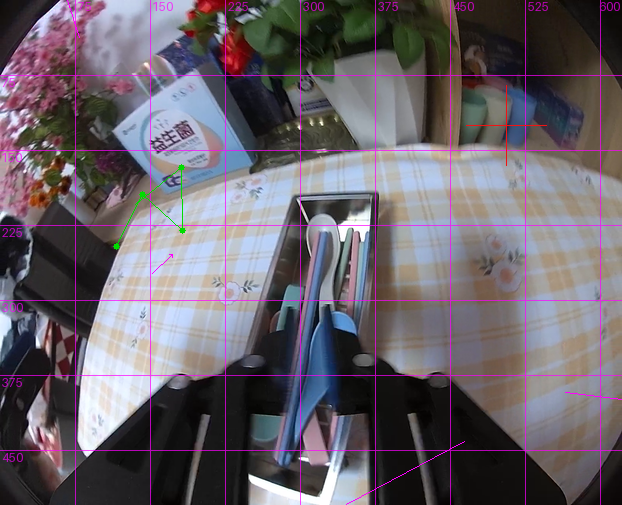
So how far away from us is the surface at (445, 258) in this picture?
8.5 inches
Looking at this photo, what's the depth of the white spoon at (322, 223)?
10.2 inches
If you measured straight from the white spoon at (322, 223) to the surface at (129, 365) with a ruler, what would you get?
13.5 inches
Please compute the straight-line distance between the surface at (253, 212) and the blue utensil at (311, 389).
9.8 inches
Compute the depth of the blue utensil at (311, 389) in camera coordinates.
6.7 inches
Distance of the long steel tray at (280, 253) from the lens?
9.1 inches
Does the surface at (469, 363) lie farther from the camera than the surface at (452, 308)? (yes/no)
No
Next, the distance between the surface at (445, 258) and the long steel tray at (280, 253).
6.6 inches
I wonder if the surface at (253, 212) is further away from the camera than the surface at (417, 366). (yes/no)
Yes
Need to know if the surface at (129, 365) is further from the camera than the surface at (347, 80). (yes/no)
Yes
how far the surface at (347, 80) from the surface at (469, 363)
12.7 inches
